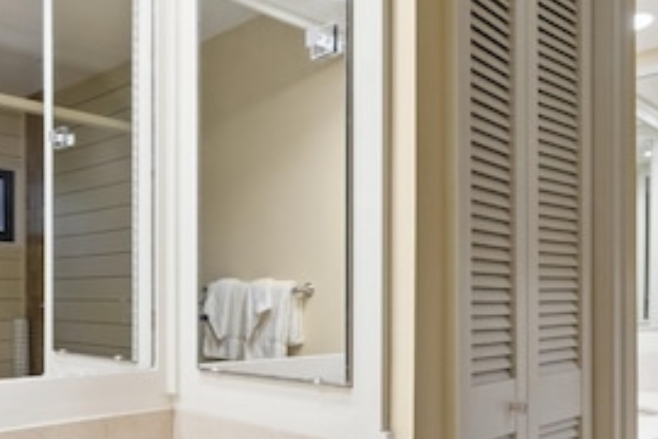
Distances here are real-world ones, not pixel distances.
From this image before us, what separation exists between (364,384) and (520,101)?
725 millimetres

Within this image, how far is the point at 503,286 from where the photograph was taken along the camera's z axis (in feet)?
4.79

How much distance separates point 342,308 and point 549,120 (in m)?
0.75

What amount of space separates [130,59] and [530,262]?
0.97 metres

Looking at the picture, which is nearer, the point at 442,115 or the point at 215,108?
the point at 442,115

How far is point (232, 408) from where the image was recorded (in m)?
1.36

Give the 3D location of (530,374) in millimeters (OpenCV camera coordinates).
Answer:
(408, 326, 1505)

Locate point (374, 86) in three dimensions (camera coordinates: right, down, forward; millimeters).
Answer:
(66, -211, 1206)

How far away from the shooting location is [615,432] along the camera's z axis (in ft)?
5.62

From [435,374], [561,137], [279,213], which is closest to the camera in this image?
[435,374]

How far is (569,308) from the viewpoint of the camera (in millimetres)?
1699

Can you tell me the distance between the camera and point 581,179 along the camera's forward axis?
69.9 inches

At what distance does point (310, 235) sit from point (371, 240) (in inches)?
7.2

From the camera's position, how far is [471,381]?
4.25 ft

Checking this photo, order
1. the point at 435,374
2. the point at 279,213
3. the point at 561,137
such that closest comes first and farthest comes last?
1. the point at 435,374
2. the point at 279,213
3. the point at 561,137

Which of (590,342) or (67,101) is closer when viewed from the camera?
(67,101)

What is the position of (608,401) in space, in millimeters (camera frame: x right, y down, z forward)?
(643, 433, 1720)

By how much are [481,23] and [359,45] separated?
329 mm

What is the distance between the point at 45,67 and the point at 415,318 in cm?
92

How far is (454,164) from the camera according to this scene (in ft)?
4.08

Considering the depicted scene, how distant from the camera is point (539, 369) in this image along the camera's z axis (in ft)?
5.09

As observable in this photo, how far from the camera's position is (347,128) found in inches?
49.0
